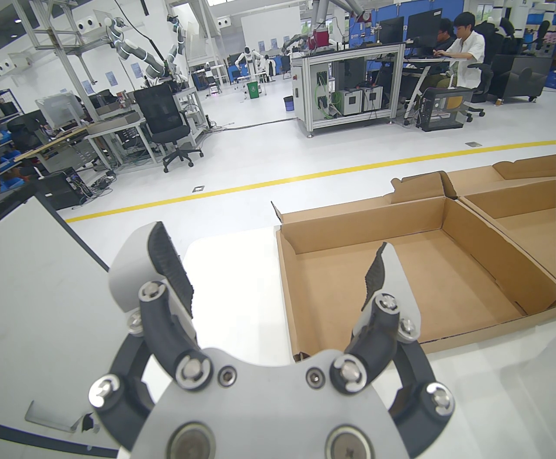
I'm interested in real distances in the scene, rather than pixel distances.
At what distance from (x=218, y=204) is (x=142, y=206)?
3.068ft

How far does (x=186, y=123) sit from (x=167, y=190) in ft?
4.173

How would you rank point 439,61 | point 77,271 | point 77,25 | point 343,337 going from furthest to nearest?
1. point 77,25
2. point 439,61
3. point 77,271
4. point 343,337

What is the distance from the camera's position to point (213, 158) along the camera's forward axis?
2.942m

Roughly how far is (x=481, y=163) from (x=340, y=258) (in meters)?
2.441

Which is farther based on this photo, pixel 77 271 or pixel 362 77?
pixel 362 77

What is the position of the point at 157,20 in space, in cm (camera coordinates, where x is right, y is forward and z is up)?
(-207.1, 346.7, 388.7)

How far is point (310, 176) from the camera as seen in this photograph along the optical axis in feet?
6.914

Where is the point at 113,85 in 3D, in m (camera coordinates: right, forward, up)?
(-2.914, 3.590, 2.715)

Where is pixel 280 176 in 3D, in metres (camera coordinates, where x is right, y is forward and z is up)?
(0.108, 2.215, 0.594)

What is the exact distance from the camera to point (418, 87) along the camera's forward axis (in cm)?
256.5

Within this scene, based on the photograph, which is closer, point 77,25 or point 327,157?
point 327,157

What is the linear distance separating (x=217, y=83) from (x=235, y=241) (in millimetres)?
7345

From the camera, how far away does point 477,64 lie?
7.224 ft

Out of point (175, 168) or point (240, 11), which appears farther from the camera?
point (240, 11)

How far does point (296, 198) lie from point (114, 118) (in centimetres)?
301.9

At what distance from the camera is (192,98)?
3.858 m

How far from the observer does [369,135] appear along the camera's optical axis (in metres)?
2.635

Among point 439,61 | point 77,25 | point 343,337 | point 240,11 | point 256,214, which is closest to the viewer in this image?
point 343,337

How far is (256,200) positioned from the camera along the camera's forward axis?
6.327 feet

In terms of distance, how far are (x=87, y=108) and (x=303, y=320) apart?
4789 mm

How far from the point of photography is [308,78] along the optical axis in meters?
2.554

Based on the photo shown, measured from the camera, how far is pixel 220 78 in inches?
230.81
